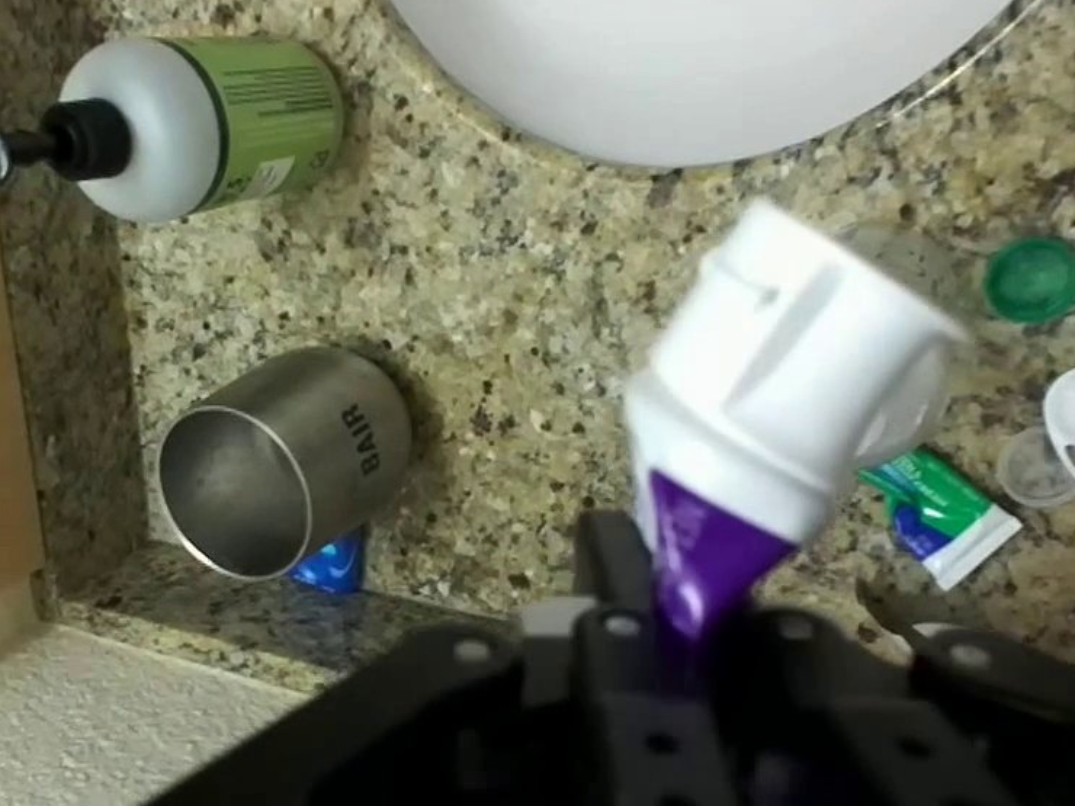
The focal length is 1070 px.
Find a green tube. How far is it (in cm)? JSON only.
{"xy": [936, 517], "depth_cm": 42.1}
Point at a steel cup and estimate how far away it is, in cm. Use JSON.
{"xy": [291, 458], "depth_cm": 42.6}
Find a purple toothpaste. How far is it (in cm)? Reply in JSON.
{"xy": [709, 551], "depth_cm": 12.8}
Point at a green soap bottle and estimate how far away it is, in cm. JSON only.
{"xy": [211, 122], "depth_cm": 39.3}
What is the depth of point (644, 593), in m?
0.137
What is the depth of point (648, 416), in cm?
13.2
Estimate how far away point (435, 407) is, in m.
0.519
